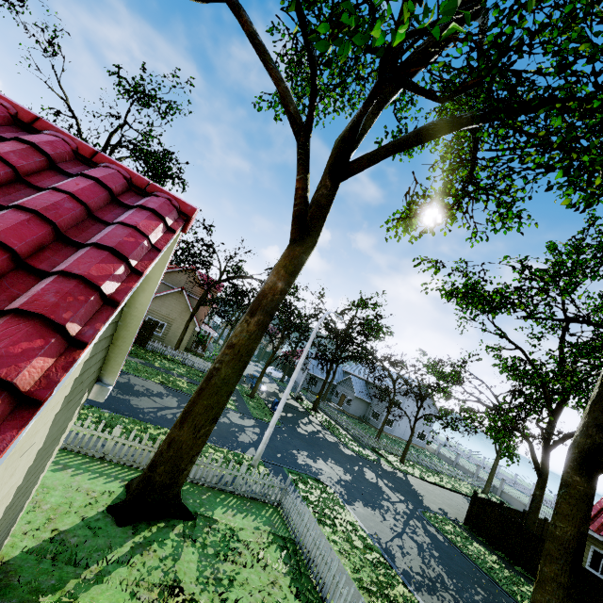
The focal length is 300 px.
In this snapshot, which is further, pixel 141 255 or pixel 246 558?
pixel 246 558

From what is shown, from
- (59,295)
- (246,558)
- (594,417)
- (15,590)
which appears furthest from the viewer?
(246,558)

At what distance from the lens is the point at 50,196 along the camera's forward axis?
2486 millimetres

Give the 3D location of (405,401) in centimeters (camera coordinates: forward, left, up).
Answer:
(4612, -1593, -1535)

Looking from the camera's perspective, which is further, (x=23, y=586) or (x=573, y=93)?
(x=573, y=93)

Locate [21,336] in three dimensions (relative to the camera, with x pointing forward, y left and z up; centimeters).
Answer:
(169, 157, -20)

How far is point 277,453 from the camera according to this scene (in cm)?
1769

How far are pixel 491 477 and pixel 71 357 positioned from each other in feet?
149

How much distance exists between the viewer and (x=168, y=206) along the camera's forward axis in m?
3.38

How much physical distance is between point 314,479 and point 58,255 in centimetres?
1758

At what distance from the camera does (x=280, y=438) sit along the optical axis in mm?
20719

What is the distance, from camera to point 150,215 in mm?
3064

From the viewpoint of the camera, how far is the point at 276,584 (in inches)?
310

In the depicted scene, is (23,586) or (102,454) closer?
(23,586)

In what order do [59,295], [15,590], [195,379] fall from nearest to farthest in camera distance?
[59,295] → [15,590] → [195,379]

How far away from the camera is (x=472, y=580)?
13430 millimetres

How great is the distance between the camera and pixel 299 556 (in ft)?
31.1

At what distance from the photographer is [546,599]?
6434mm

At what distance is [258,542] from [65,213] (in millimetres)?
10522

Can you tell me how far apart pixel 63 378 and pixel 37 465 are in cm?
402

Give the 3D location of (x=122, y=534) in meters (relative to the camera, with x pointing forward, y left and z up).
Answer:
(7.13, 4.25, -5.52)

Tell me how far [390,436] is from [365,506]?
31729 millimetres

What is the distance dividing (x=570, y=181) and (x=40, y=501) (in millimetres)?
13922
